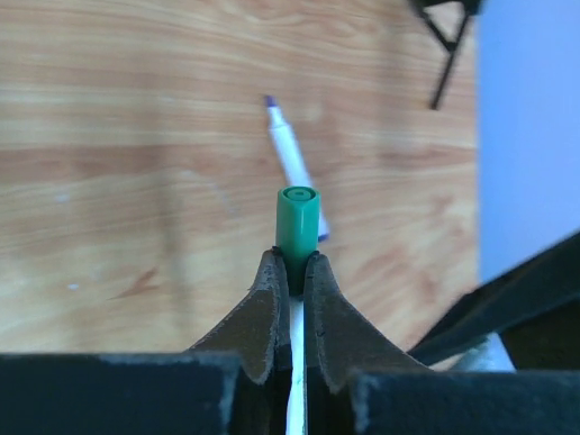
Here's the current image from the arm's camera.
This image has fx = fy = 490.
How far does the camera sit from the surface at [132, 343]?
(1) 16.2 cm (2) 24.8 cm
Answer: 2
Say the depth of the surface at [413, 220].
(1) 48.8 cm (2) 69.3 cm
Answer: 1
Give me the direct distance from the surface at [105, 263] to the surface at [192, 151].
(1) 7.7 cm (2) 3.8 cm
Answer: 1
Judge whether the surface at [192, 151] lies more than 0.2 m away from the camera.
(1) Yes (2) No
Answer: 1
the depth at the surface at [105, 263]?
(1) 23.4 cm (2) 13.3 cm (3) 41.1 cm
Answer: 1
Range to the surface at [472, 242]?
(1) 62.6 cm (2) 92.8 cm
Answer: 1
